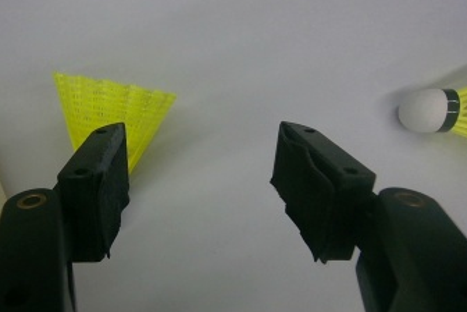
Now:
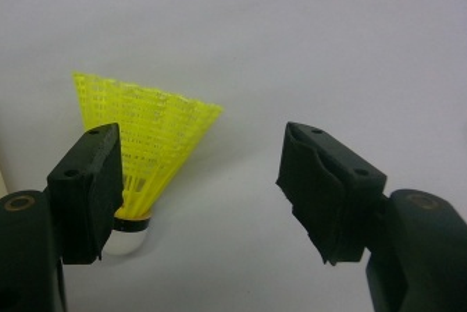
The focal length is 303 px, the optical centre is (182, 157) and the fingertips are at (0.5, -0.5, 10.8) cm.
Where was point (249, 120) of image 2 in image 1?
[201, 107]
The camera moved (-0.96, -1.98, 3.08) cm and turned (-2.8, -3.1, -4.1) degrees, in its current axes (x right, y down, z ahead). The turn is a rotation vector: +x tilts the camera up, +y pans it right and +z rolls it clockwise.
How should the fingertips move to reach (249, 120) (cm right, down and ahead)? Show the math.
Same point in image 1: (201, 107)
Lens distortion: small
Without the rotation = (201, 107) rotated by (2.8, 3.1, 4.1) degrees = (222, 93)
Disparity in x = 222 - 249 = -27 px
Pixels from centre = 222 - 182 = 40 px
Depth = (focal length * move right - pixels from centre * move ahead) / disparity = (303 * (-0.96) - 40 * 3.08) / (-27) = (-290.88 - 123.2) / (-27) = -414.08 / (-27) = 15.3 cm
Right of the camera = (x - centre x) * depth / focal length = (249 - 182) * 15.3 / 303 = 3.4 cm
Down from the camera = (y - centre y) * depth / focal length = (120 - 157) * 15.3 / 303 = -1.9 cm
From the fingertips = (right, down, depth) - fingertips = (3.4, -1.9, 15.3) - (0.5, -0.5, 10.8) = (2.9, -1.4, 4.5) cm
If I closed now, would that point be between the fingertips? no
